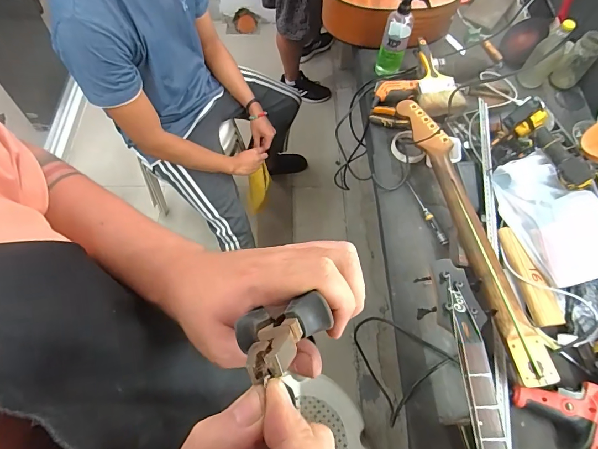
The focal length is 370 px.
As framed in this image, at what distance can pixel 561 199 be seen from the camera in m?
0.74

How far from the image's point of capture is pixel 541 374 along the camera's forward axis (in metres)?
0.60

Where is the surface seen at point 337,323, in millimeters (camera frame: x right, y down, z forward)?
(23, 59, 219)

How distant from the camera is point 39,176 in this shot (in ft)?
1.08

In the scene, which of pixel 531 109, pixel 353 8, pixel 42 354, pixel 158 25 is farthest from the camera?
pixel 353 8

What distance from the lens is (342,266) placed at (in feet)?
0.77

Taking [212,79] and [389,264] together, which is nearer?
[389,264]

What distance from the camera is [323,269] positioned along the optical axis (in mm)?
217

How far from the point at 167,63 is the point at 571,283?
3.445 feet

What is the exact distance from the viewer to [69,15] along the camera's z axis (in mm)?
718

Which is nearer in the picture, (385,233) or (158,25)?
(385,233)

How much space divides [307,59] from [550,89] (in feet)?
4.61

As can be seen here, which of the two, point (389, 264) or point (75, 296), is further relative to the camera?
point (389, 264)

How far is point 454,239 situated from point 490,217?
0.09m

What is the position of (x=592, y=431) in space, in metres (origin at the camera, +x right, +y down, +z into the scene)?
(0.477, 0.336, 0.595)

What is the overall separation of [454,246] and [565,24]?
616 mm

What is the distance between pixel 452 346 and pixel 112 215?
0.62 m

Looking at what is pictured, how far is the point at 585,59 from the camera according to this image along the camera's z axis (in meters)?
0.93

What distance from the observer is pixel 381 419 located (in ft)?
4.05

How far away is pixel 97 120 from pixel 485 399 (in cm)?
200.3

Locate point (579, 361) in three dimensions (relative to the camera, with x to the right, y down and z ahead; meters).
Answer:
(0.521, 0.254, 0.682)

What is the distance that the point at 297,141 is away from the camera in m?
1.91

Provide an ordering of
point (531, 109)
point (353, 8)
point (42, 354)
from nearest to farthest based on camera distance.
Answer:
1. point (42, 354)
2. point (531, 109)
3. point (353, 8)
